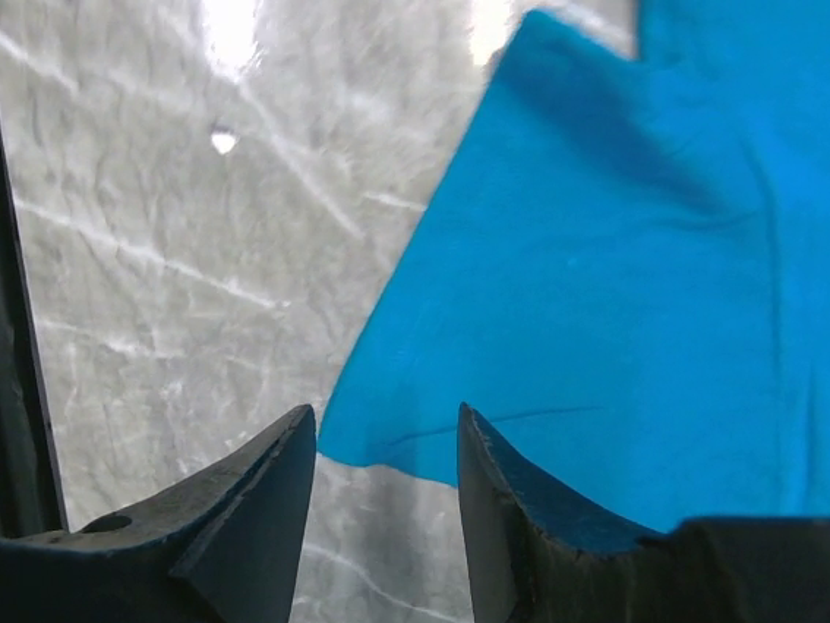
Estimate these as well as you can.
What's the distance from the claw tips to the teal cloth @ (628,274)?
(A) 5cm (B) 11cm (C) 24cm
B
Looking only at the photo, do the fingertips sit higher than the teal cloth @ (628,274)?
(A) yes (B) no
B
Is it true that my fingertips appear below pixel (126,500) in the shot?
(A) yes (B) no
B
